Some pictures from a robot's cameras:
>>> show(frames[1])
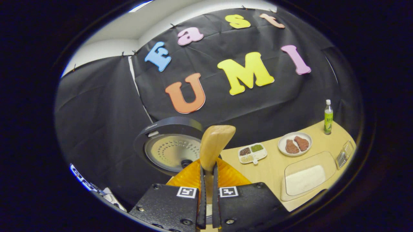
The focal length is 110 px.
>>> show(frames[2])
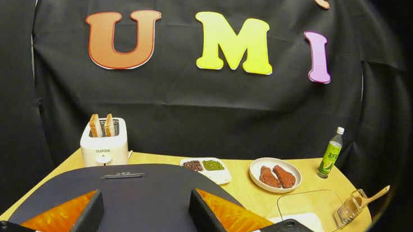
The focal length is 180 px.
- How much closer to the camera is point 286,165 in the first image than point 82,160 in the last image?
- 177 mm.
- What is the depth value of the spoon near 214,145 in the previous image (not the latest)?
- ~103 mm.
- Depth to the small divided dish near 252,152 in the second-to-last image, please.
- ~525 mm.
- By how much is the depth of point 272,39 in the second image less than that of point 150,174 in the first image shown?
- 110 mm.
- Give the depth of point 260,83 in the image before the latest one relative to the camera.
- ~643 mm.
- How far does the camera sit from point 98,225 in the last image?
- ~98 mm.
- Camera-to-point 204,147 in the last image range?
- ~768 mm.
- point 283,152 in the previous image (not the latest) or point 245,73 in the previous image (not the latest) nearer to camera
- Point 283,152 in the previous image (not the latest).
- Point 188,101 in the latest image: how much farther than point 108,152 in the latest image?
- ~325 mm.
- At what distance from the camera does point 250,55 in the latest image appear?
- ~706 mm.
